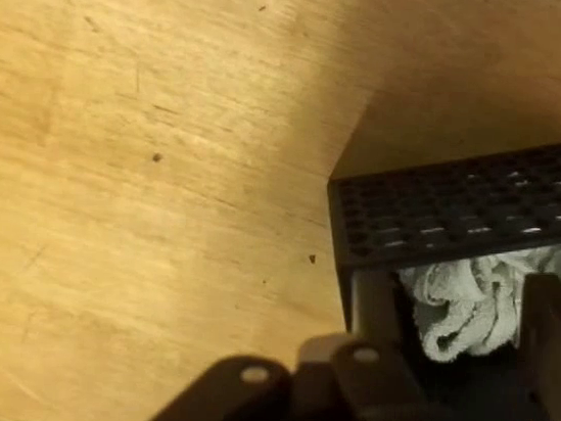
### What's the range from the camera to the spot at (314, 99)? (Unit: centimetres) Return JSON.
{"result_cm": 36.4}

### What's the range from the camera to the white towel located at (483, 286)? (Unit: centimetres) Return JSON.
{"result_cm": 30.3}

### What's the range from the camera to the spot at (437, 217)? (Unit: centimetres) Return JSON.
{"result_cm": 27.2}

